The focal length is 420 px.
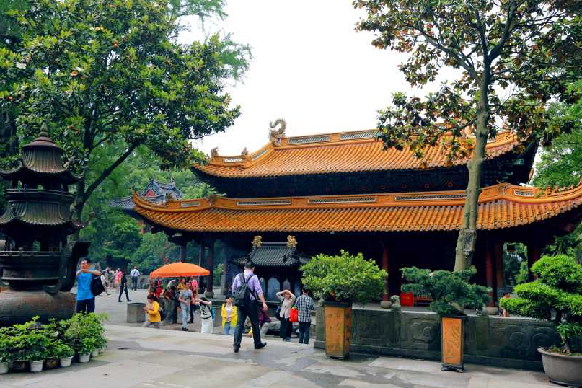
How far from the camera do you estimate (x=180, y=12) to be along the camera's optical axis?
2084cm

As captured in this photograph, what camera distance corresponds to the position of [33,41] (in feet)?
43.0

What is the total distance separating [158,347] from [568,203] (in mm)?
12666

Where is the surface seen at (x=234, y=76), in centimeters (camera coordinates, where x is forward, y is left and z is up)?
(2203, 299, 615)

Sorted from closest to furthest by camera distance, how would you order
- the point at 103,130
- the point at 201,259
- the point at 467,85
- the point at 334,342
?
the point at 334,342 < the point at 467,85 < the point at 103,130 < the point at 201,259

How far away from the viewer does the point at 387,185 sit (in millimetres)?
18330

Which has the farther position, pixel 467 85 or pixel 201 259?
pixel 201 259

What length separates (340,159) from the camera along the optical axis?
19.8 meters

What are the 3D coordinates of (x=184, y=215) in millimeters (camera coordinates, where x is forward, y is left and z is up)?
(20181, 5157, -1070)

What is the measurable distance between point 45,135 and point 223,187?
13092 mm

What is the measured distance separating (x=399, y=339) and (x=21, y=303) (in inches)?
259

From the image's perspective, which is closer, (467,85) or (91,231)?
(467,85)

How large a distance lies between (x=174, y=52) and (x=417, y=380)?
13433 millimetres

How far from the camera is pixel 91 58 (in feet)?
42.6

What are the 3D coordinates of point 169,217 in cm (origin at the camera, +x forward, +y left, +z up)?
(1982, 575, -112)

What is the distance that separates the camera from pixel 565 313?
6218 millimetres

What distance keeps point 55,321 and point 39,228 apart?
1621 mm

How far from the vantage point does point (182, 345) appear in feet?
27.9

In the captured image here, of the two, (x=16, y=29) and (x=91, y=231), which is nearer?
(x=16, y=29)

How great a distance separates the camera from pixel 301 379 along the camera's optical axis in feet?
20.0

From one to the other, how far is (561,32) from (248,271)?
7485 mm

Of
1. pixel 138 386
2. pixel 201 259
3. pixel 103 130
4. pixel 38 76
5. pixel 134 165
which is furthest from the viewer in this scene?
pixel 134 165

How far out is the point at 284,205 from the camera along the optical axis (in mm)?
19761
